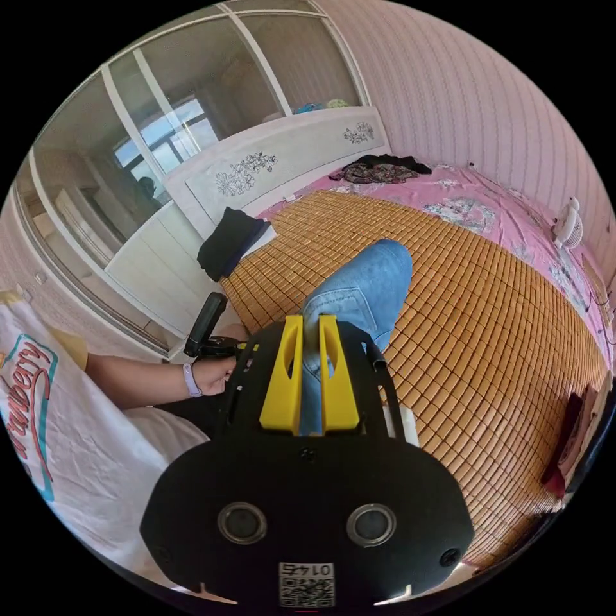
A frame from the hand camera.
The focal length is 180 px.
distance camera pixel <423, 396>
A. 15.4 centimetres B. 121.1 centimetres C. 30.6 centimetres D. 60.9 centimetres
C
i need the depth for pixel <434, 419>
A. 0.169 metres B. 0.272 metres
B
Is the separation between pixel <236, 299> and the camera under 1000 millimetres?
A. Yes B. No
A
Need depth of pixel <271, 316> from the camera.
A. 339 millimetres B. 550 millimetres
B
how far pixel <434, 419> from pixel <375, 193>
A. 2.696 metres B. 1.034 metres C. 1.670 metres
B
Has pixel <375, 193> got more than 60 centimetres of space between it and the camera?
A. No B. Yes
B
